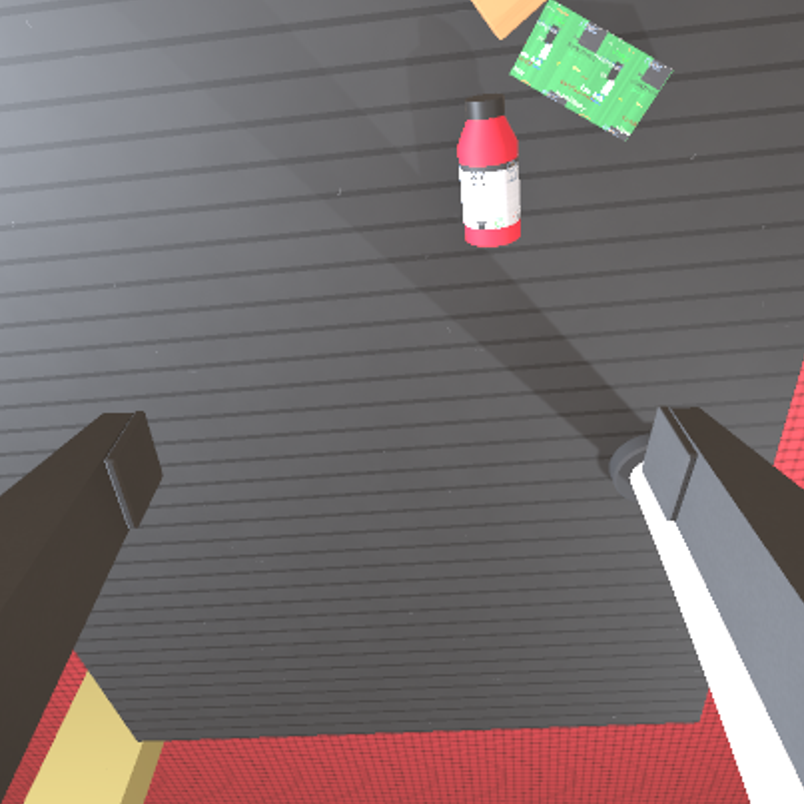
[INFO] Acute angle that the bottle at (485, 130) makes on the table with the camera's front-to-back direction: 10 deg
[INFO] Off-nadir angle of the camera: 37 deg
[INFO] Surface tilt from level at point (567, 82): 16 deg
